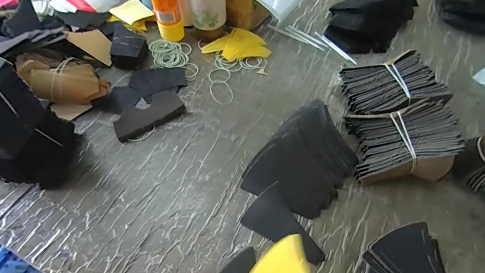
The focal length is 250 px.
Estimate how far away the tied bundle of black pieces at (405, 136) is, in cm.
40.4
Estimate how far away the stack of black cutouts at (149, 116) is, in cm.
46.8
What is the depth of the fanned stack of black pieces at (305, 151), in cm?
40.7
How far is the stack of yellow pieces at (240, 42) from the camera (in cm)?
57.0
